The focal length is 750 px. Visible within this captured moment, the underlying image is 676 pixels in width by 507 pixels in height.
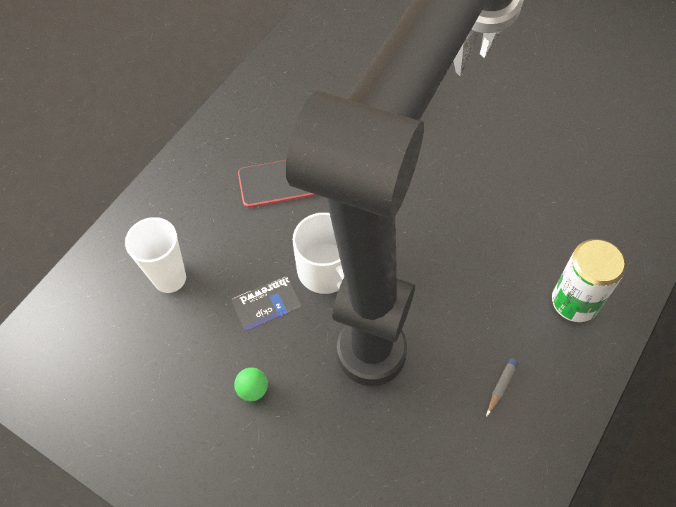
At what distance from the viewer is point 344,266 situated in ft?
2.278

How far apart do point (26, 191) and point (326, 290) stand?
144.4cm

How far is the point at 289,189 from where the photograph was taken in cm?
112.9

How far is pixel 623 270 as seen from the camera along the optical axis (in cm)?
92.7

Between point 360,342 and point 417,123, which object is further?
point 360,342

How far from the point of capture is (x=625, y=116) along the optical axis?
3.912 feet

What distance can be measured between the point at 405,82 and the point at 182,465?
24.28 inches

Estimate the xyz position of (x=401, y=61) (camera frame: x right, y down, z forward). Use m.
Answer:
(0.046, -0.139, 0.542)

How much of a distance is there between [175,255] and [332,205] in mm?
475

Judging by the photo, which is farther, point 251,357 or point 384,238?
point 251,357

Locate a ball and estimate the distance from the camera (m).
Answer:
[251,384], 0.949 m

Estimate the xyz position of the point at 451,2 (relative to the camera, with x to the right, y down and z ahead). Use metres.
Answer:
(0.089, -0.198, 0.589)

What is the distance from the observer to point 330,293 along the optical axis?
105.4 centimetres

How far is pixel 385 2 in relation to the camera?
132.5cm

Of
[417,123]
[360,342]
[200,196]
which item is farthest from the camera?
[200,196]

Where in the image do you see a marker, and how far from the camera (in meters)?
(503, 384), 0.972 meters

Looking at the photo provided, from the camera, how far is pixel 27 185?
217.1 centimetres

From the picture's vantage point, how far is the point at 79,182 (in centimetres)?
217.2

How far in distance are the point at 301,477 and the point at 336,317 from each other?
0.225m
